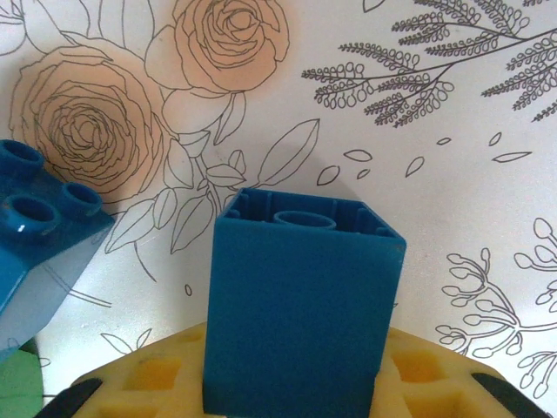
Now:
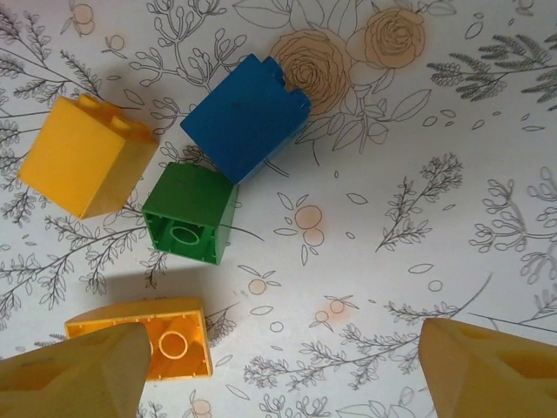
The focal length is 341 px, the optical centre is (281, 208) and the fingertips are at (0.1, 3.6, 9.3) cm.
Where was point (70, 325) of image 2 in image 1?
out of view
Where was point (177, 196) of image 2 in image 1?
out of view
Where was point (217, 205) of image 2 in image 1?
out of view
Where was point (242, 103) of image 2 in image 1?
out of view
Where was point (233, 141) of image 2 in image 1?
out of view
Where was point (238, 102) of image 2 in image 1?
out of view
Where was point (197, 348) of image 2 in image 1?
out of view
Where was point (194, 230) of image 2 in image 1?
out of view
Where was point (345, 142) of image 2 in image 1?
[188, 236]
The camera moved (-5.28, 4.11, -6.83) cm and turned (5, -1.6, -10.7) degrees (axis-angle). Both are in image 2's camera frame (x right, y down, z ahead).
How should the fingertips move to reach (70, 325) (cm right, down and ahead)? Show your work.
In image 1: out of view, so can't triangulate
Estimated depth ≈ 14.9 cm
Right of the camera = (x − centre x) × depth / focal length = (70 − 281) × 14.9 / 341 = -9.2 cm
Down from the camera = (y − centre y) × depth / focal length = (325 − 208) × 14.9 / 341 = 5.1 cm
From the fingertips = (right, down, depth) − fingertips = (-9.2, 5.1, 14.9) − (0.1, 3.6, 9.3) = (-9.3, 1.5, 5.6) cm
Is that point where the fingertips would close? no
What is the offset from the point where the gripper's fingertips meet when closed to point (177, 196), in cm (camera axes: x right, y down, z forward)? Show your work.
In image 1: out of view, so can't triangulate
Estimated depth ≈ 13.9 cm
Right of the camera = (x − centre x) × depth / focal length = (177 − 281) × 13.9 / 341 = -4.2 cm
Down from the camera = (y − centre y) × depth / focal length = (196 − 208) × 13.9 / 341 = -0.5 cm
From the fingertips = (right, down, depth) − fingertips = (-4.2, -0.5, 13.9) − (0.1, 3.6, 9.3) = (-4.3, -4.1, 4.6) cm
Is that point where the fingertips would close? no
